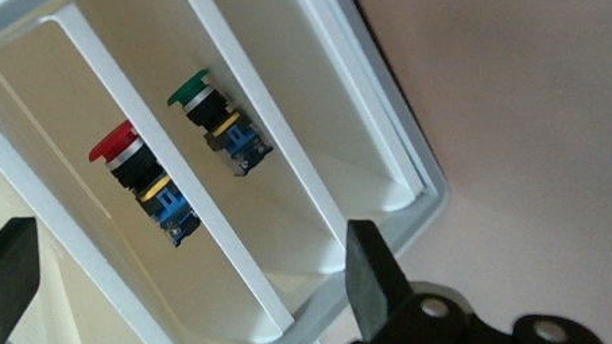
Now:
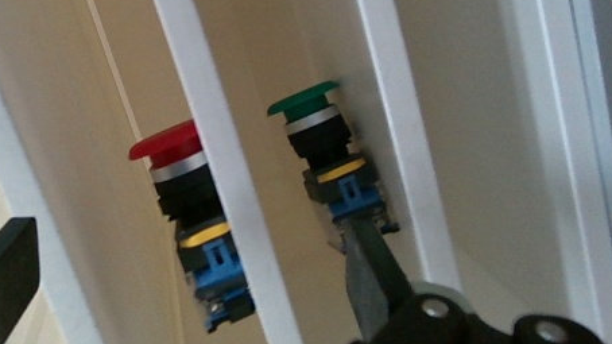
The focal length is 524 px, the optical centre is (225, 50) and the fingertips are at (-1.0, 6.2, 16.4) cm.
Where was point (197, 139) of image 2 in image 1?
[132, 132]
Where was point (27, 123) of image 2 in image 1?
[27, 155]
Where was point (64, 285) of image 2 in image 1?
[81, 245]
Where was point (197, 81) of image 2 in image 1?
[124, 96]
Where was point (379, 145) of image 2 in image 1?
[244, 102]
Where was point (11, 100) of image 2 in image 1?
[15, 143]
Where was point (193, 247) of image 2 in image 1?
[150, 199]
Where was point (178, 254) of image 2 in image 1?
[142, 207]
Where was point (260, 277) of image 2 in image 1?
[197, 199]
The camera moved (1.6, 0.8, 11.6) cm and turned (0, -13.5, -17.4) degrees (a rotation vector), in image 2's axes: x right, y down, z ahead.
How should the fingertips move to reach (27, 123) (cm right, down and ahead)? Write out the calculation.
Match in image 1: (27, 155)
Lens distortion: small
Corrected for the turn = (27, 155) rotated by (0, 13.5, 17.4) degrees = (137, 106)
Shift in x = 137 − 27 = 110 px
Pixels from centre = 137 − 225 = -88 px
Depth = (focal length × move right − pixels from centre × move ahead) ÷ shift = (524 × 1.6 − (-88) × 11.6) ÷ 110 = (838.4 − (-1020.8)) ÷ 110 = 1859.2 ÷ 110 = 16.9 cm
Right of the camera = (x − centre x) × depth ÷ focal length = (27 − 225) × 16.9 ÷ 524 = -6.4 cm
Down from the camera = (y − centre y) × depth ÷ focal length = (123 − 50) × 16.9 ÷ 524 = 2.4 cm
Offset = (right, down, depth) − fingertips = (-6.4, 2.4, 16.9) − (-1.0, 6.2, 16.4) = (-5.4, -3.8, 0.5) cm
Would the fingertips close on that exact spot? no
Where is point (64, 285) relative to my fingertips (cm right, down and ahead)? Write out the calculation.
Match in image 1: (81, 245)
Lens distortion: small
Corrected for the turn = (81, 245) rotated by (0, 13.5, 17.4) degrees = (157, 204)
Shift in x = 157 − 64 = 93 px
Pixels from centre = 157 − 225 = -68 px
Depth = (focal length × move right − pixels from centre × move ahead) ÷ shift = (524 × 1.6 − (-68) × 11.6) ÷ 93 = (838.4 − (-788.8)) ÷ 93 = 1627.2 ÷ 93 = 17.5 cm
Right of the camera = (x − centre x) × depth ÷ focal length = (64 − 225) × 17.5 ÷ 524 = -5.4 cm
Down from the camera = (y − centre y) × depth ÷ focal length = (285 − 50) × 17.5 ÷ 524 = 7.8 cm
Offset = (right, down, depth) − fingertips = (-5.4, 7.8, 17.5) − (-1.0, 6.2, 16.4) = (-4.4, 1.6, 1.1) cm
Would the fingertips close on that exact spot? maybe
